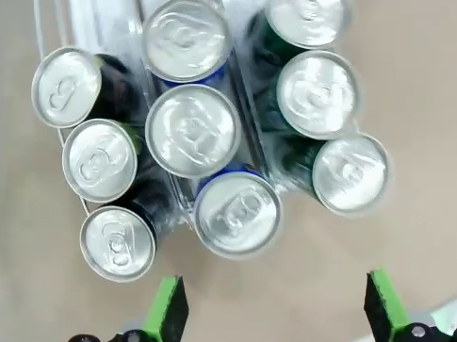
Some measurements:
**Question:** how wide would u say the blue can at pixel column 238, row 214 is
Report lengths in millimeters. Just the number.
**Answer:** 51

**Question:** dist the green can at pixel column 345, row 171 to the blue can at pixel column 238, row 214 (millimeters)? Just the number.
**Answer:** 68

